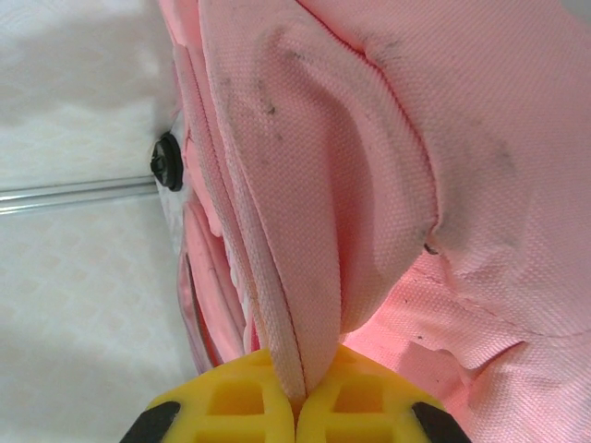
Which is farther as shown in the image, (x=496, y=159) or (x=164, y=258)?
(x=164, y=258)

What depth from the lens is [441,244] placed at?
7.6cm

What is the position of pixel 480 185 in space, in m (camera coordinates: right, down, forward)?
(0.037, -0.008, 0.072)

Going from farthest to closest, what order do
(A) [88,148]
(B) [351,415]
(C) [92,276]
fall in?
(C) [92,276], (A) [88,148], (B) [351,415]

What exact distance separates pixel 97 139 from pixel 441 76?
1.804 ft

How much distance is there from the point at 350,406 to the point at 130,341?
2.221 feet

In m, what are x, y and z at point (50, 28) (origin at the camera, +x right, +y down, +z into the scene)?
(-0.206, -0.165, 0.302)

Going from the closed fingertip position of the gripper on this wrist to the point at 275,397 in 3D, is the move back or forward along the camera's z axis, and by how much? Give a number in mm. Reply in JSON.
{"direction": "back", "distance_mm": 28}

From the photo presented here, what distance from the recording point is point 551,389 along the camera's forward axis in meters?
0.093

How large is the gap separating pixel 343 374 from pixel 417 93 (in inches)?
2.27

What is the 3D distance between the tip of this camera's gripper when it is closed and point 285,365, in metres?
0.026

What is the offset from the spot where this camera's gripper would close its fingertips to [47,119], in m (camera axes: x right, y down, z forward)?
(-0.294, -0.161, 0.333)

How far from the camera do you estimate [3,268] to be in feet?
1.903

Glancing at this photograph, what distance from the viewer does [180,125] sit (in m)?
0.514

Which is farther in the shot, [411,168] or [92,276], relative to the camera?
[92,276]

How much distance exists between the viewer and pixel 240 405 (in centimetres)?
7.2

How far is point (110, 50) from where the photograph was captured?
351mm

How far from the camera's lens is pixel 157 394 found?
0.647 meters

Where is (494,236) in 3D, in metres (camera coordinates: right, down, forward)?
(0.041, 0.003, 0.074)

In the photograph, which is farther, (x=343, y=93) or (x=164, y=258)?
(x=164, y=258)

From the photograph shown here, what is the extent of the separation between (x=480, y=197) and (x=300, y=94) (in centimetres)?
4.1

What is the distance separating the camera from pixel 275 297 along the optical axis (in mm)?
68

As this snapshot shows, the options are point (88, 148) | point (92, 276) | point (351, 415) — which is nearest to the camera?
point (351, 415)

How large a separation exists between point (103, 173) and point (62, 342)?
0.295m

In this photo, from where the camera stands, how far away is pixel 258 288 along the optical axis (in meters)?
0.069

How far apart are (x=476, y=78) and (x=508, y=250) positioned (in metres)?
0.036

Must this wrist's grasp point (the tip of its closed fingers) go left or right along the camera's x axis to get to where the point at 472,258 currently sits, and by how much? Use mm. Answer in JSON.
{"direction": "right", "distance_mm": 37}
